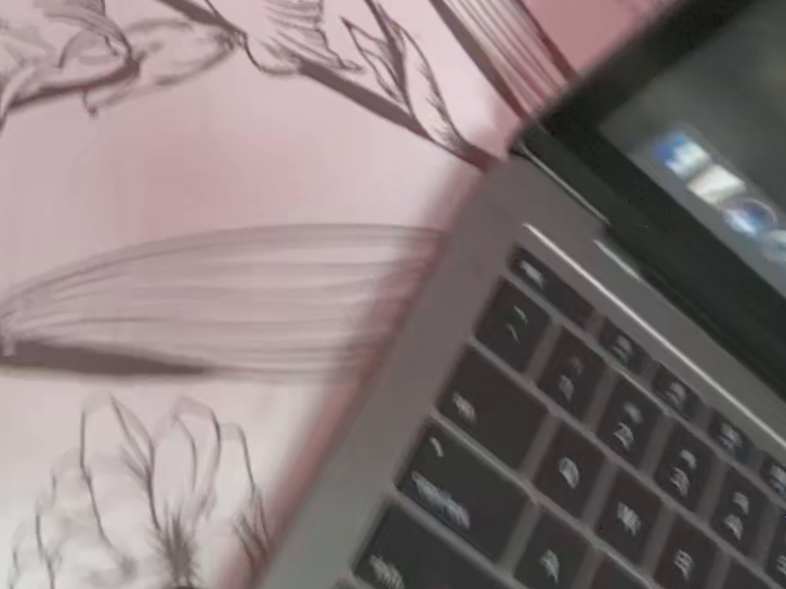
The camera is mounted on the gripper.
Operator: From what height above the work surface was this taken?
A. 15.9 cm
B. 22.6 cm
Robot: A
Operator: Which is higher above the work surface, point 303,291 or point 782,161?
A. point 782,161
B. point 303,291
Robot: A
